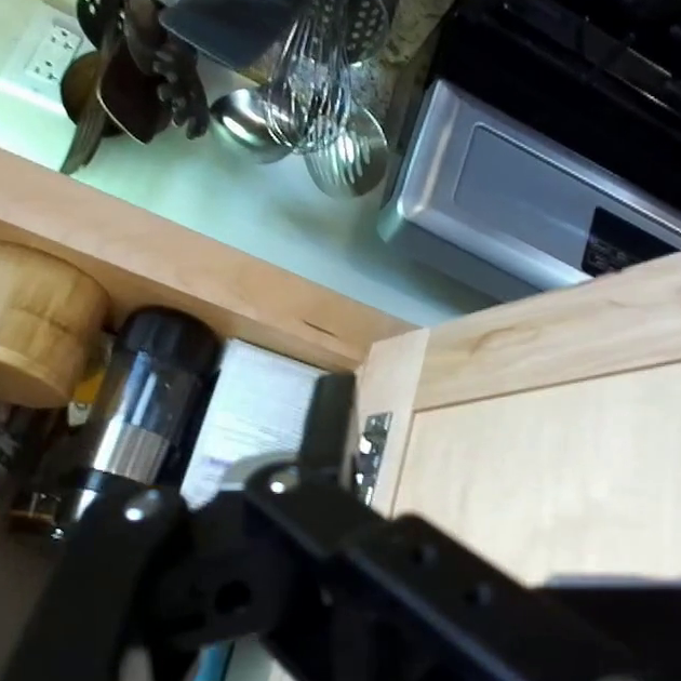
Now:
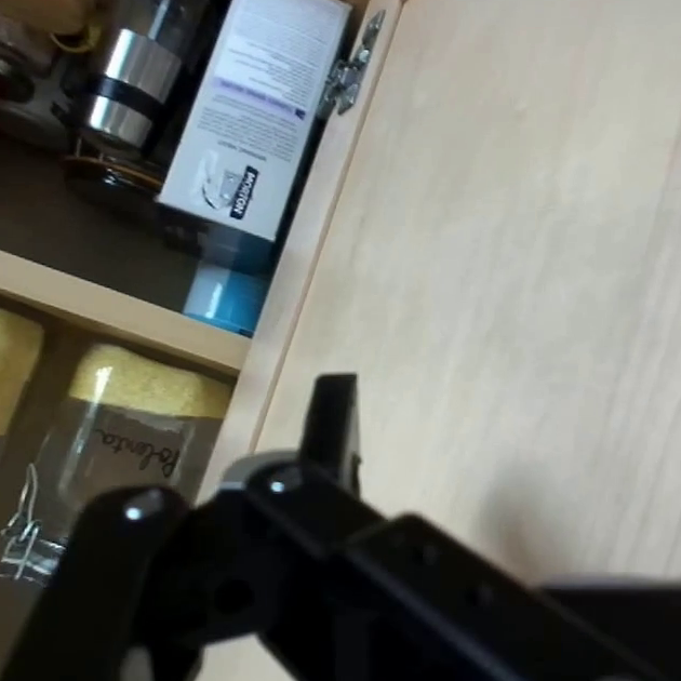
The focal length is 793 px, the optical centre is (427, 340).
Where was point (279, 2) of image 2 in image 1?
[264, 377]
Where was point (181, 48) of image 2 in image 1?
[168, 429]
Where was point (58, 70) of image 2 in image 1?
[15, 425]
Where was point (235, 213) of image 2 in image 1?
hidden
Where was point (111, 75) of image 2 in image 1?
[99, 467]
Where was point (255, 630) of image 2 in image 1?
on the gripper
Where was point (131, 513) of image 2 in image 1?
on the gripper
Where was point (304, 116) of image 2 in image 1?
hidden
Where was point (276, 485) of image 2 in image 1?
on the gripper
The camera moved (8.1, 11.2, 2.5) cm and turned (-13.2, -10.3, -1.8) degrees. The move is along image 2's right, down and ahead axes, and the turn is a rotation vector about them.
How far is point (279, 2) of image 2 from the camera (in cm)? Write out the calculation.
Match in image 1: (264, 377)
Lens distortion: small
With the camera's turn undone = (264, 377) rotated by (13.2, 10.3, 1.8) degrees = (410, 190)
Disparity in y = 190 − 2 = 188 px
Pixels from centre = 190 − 340 = -150 px
Depth = (focal length × move down − pixels from centre × move ahead) / disparity = (793 × 11.2 − (-150) × 2.5) / 188 = (8881.6 − (-375)) / 188 = 9256.6 / 188 = 49.2 cm
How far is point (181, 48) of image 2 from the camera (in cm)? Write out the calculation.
Match in image 1: (168, 429)
Lens distortion: small
With the camera's turn undone = (168, 429) rotated by (13.2, 10.3, 1.8) degrees = (319, 239)
Disparity in y = 239 − 48 = 191 px
Pixels from centre = 239 − 340 = -101 px
Depth = (focal length × move down − pixels from centre × move ahead) / disparity = (793 × 11.2 − (-101) × 2.5) / 191 = (8881.6 − (-252.5)) / 191 = 9134.1 / 191 = 47.8 cm
